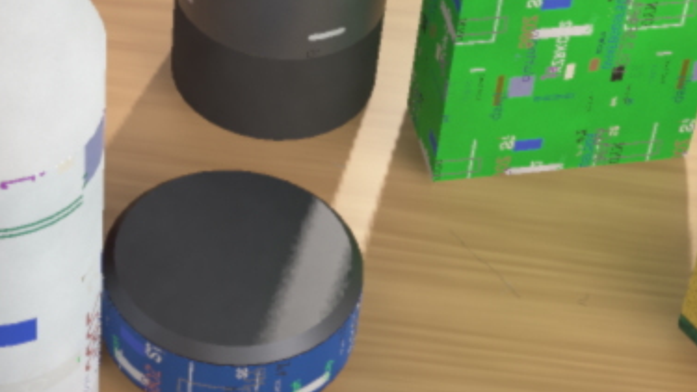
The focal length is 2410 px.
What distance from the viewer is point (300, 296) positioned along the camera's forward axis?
768 millimetres

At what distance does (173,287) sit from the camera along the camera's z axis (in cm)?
76.6

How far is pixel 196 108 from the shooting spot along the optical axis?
0.870 m

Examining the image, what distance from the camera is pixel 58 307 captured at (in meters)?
0.710

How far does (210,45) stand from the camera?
33.18 inches

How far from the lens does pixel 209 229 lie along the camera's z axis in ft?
2.573

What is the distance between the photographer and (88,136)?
0.673 m
